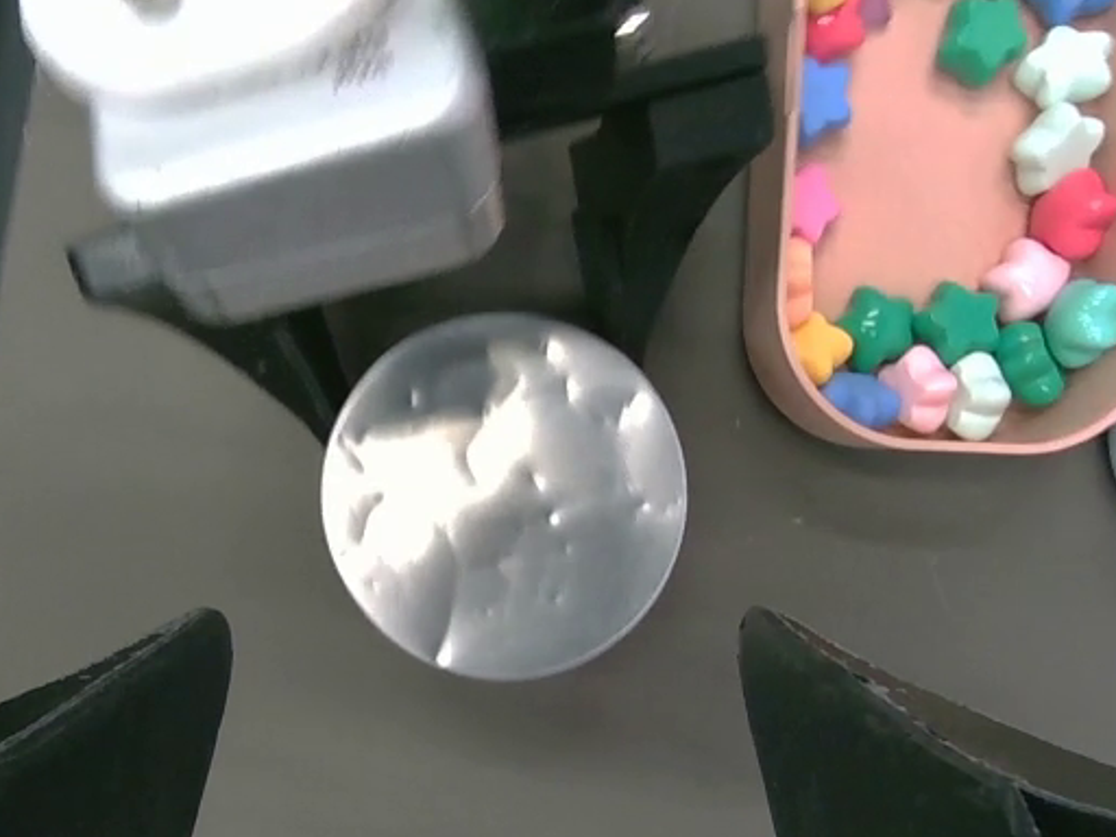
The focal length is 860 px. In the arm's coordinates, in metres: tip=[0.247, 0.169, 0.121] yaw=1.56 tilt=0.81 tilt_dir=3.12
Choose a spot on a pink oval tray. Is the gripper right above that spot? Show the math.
Pink oval tray: at (923, 173)
Where the gripper would land: (482, 599)
Error right in the image ~ 0.129 m
Error up in the image ~ 0.116 m
Image right, in the arm's axes = (cos(yaw), sin(yaw)) = (cos(1.56), sin(1.56)) = (0.011, 1.000)
Image up, in the arm's axes = (-sin(yaw), cos(yaw)) = (-1.000, 0.011)
Move = error right * image right + error up * image up = 0.129 * (0.011, 1.000) + 0.116 * (-1.000, 0.011) = (-0.115, 0.130) m
New position = tip + move = (0.247, 0.169) + (-0.115, 0.130) = (0.132, 0.299) m
Distance to move = sqrt((-0.115)**2 + 0.130**2) = 0.174 m
Lined up (within 0.02 m)? 0.174 >= 0.02, so no
